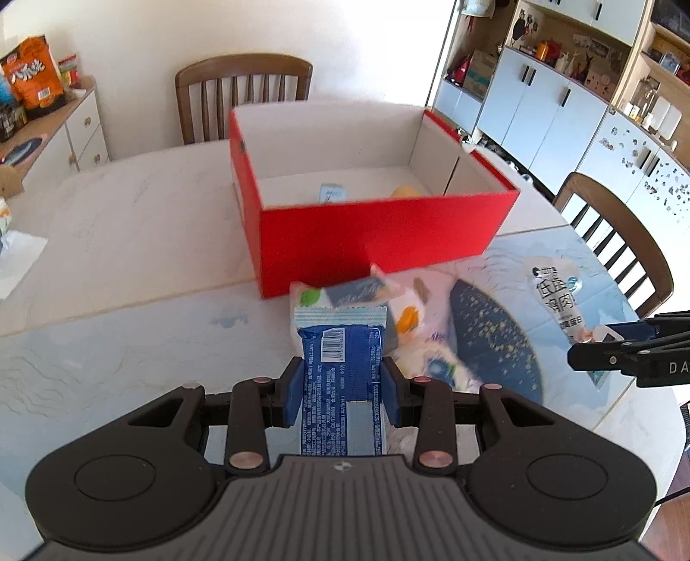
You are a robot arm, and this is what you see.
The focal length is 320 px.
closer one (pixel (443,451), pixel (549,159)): Pixel (443,451)
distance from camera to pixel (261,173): 41.7 cm
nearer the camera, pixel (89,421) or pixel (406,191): Pixel (89,421)
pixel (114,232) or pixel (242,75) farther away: Pixel (242,75)
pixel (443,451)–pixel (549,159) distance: 247.7 cm
